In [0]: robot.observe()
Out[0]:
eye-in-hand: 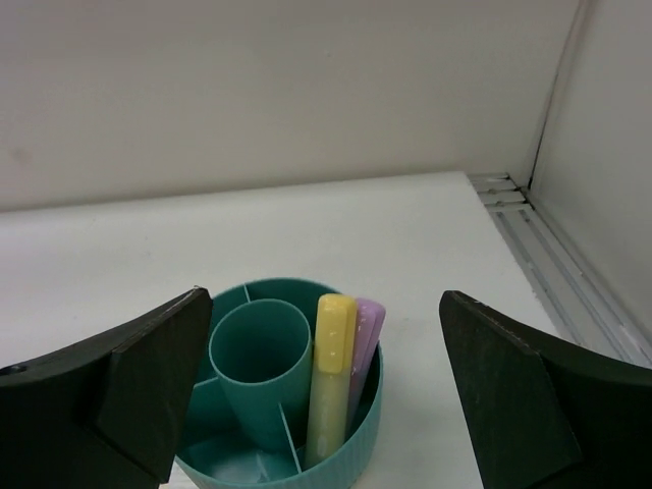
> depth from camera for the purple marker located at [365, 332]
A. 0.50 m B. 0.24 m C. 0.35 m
B
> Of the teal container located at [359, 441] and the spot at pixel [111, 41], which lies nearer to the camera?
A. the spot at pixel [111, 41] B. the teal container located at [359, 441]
B
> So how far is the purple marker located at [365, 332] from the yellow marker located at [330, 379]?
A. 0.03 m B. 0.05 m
A
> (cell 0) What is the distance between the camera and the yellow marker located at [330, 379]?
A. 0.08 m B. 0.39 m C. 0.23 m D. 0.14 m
C
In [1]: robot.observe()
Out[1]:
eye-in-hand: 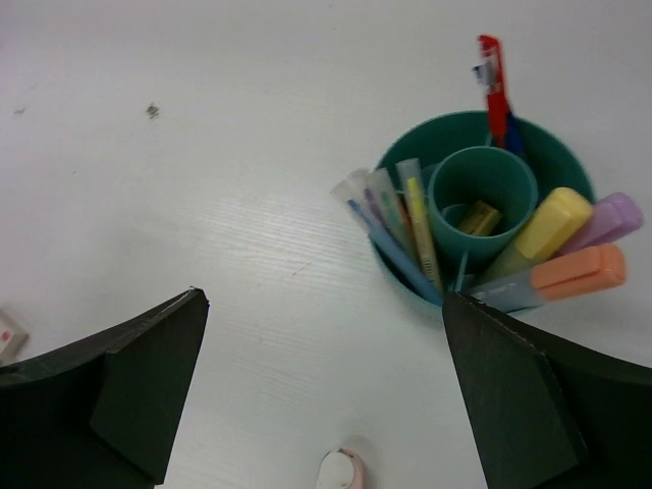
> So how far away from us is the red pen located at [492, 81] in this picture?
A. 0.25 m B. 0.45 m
A
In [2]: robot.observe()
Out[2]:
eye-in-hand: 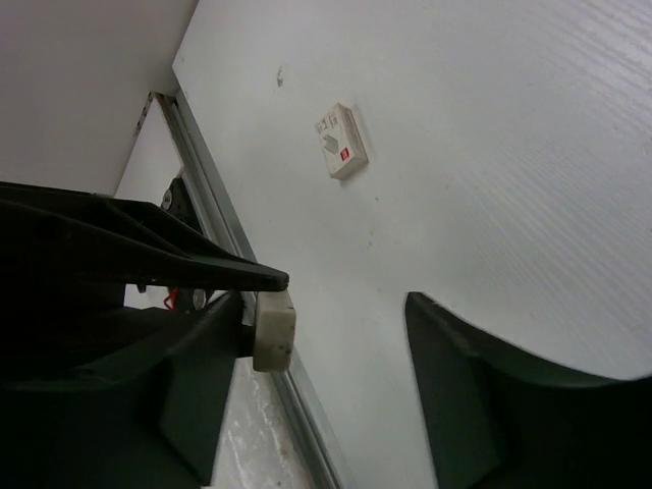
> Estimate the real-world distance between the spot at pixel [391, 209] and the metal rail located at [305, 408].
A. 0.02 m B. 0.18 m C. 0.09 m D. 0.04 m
B
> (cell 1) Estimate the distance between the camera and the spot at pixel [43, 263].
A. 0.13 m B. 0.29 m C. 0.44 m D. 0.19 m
C
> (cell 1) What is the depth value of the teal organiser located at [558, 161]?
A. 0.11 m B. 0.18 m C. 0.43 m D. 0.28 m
D
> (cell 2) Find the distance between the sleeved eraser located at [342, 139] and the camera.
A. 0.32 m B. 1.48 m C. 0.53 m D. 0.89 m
A
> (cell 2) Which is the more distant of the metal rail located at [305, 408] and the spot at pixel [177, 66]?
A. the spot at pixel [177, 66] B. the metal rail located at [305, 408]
A
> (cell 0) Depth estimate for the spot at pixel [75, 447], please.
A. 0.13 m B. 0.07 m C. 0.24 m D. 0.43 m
B
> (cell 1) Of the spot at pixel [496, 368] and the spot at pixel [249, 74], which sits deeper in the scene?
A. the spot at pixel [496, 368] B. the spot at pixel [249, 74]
B
